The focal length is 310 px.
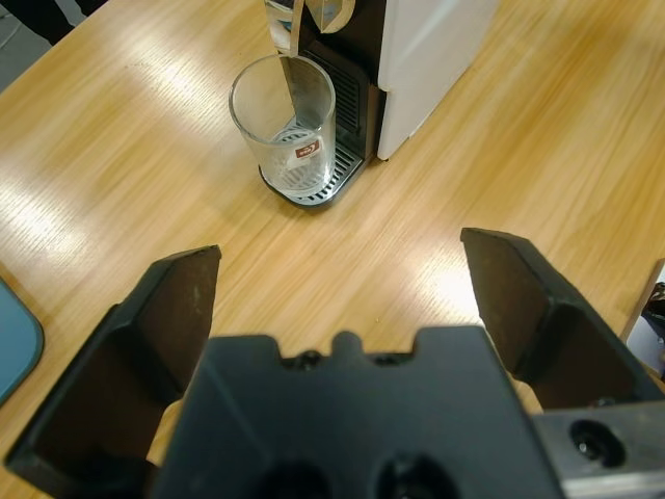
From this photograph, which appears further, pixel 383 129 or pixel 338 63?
pixel 383 129

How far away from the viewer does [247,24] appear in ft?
1.191

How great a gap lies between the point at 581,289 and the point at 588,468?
310 mm

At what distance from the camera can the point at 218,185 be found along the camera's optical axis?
31.4cm

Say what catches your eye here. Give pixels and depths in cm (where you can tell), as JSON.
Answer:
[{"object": "silver grille", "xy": [343, 165], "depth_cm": 28.9}, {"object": "clear glass", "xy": [283, 124]}]

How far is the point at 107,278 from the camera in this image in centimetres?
29.2

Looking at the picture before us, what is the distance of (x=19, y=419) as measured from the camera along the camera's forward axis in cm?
26.2

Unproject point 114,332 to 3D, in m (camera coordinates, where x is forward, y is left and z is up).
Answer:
(0.069, 0.051, -0.014)

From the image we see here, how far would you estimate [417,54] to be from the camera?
21.0cm

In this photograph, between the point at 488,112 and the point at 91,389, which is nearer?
the point at 91,389

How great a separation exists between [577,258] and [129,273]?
0.427 m

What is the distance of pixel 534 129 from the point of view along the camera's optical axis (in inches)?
12.89

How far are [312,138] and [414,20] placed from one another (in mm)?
89

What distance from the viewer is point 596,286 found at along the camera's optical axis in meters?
0.287

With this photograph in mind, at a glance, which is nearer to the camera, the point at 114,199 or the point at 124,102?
the point at 114,199

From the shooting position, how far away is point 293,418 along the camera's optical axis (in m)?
0.046

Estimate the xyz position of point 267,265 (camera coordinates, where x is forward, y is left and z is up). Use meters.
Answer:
(0.295, 0.069, 0.004)

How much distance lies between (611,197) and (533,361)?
333 millimetres
